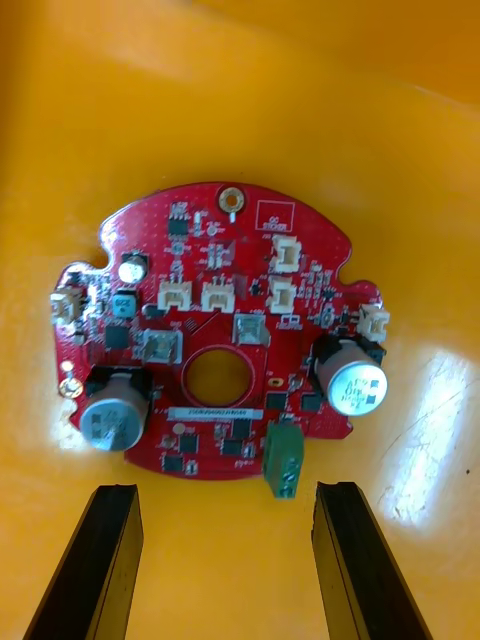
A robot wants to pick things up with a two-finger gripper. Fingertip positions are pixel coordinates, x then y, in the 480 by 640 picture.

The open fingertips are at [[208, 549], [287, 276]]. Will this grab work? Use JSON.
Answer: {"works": false, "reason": "finger_hits_object"}

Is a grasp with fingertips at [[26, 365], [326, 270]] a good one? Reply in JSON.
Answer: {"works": false, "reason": "finger_hits_object"}

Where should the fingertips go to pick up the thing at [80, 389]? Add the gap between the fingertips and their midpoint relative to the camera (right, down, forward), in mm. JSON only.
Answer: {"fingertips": [[157, 461], [199, 154]], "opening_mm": 89, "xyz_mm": [-15, 2, 111]}

